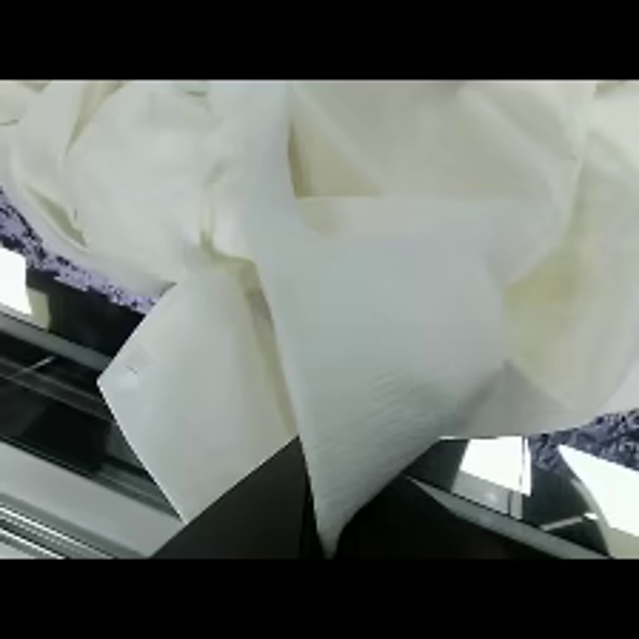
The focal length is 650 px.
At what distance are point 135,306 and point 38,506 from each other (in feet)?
0.561

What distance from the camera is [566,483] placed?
384mm

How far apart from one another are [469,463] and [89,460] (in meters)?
0.257

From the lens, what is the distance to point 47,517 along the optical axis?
1.568 ft

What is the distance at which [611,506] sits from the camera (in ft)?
1.246

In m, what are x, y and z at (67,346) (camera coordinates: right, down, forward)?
(-0.146, -0.006, 0.452)

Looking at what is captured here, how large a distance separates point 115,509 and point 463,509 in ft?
0.778

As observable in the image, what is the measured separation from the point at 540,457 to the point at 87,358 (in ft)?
0.978

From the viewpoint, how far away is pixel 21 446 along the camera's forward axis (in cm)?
47.4

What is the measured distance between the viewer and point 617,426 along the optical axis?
0.367 meters

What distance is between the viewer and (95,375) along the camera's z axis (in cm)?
45.0

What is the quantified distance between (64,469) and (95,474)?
2.5 cm

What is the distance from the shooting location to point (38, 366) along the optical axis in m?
0.460

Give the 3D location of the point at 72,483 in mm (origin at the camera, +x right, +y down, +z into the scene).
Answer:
(-147, 92, 468)

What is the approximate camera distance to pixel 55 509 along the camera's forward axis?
47.5 centimetres

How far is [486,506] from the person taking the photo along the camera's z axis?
0.399 meters

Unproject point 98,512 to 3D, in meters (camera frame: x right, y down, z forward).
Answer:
(-0.129, 0.112, 0.466)

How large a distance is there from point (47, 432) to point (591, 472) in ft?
1.171
